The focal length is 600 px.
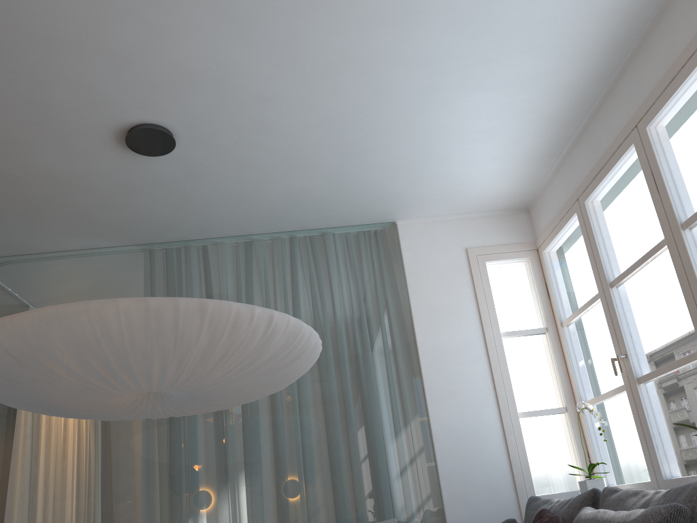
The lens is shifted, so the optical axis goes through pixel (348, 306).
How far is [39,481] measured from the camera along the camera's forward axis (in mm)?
3514

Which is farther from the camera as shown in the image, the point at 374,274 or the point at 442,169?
the point at 374,274

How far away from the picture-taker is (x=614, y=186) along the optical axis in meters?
33.7

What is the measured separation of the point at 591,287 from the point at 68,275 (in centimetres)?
2677

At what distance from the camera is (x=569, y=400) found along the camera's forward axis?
3.81 meters

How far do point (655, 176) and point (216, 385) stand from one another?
2.16 meters

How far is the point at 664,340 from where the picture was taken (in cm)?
2541

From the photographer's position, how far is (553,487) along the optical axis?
2891 centimetres

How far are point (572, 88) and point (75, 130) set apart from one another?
246 cm

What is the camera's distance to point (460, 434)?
3.71 meters

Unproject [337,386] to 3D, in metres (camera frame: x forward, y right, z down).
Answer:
(3.78, -0.07, 0.50)

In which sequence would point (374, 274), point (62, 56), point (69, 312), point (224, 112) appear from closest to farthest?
point (69, 312)
point (62, 56)
point (224, 112)
point (374, 274)

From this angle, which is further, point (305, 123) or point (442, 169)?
point (442, 169)

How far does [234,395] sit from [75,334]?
32.4 inches

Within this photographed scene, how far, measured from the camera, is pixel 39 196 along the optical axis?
11.1ft

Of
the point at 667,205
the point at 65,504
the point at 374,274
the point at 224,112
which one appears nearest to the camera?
the point at 667,205

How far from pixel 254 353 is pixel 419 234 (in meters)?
2.20

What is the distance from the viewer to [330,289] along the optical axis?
4001 millimetres

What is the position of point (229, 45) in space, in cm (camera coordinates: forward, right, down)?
(250, -49, -108)

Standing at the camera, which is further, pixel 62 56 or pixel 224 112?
pixel 224 112

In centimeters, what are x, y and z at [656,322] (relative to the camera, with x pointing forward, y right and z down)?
(2563, 1311, 67)

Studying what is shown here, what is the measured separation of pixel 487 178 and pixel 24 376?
111 inches

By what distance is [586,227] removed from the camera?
3.44 m
